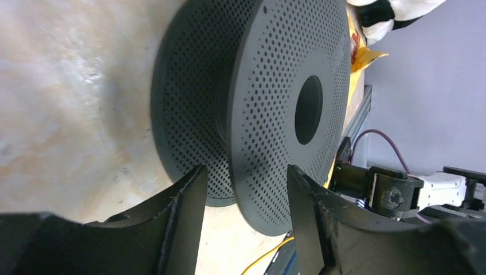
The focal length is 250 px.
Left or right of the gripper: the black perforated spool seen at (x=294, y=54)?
right
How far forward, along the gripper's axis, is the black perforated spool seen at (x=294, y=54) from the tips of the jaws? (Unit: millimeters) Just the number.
60
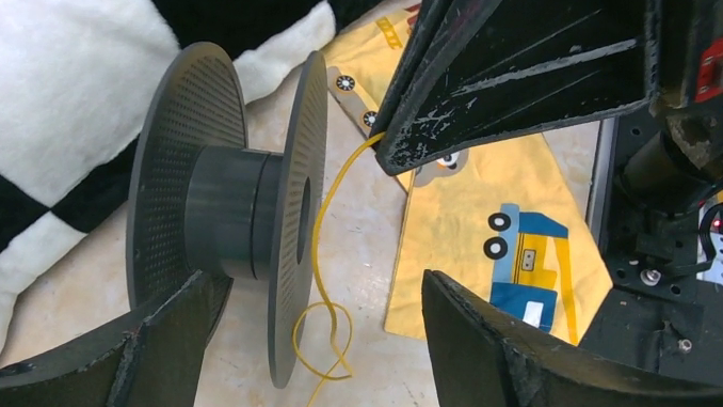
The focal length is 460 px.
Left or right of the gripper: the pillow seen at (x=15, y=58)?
left
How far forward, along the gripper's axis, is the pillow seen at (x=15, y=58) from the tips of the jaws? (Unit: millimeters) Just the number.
174
